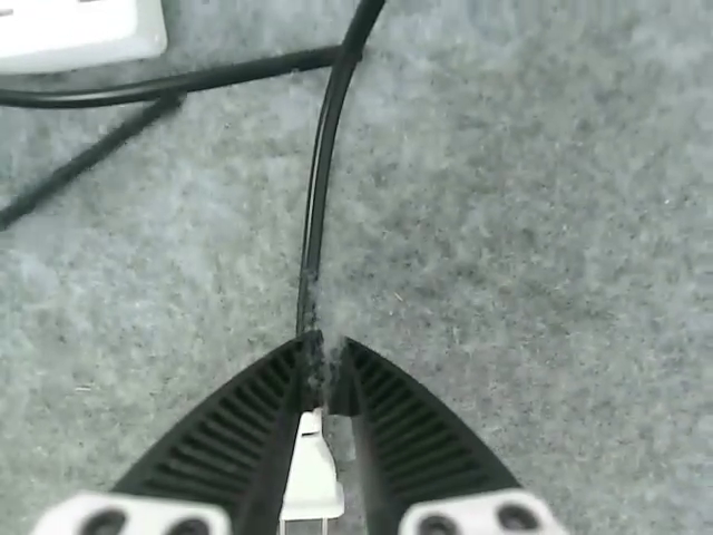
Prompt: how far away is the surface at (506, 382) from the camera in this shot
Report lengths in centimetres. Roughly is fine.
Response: 15 centimetres

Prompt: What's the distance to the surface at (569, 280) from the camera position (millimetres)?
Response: 149 millimetres

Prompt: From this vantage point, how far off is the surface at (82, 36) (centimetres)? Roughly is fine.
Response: 12 centimetres

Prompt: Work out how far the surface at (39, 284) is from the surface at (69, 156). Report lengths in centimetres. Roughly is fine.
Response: 4 centimetres

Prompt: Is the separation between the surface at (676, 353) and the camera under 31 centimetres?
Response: Yes

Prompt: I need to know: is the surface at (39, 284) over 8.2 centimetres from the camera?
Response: Yes

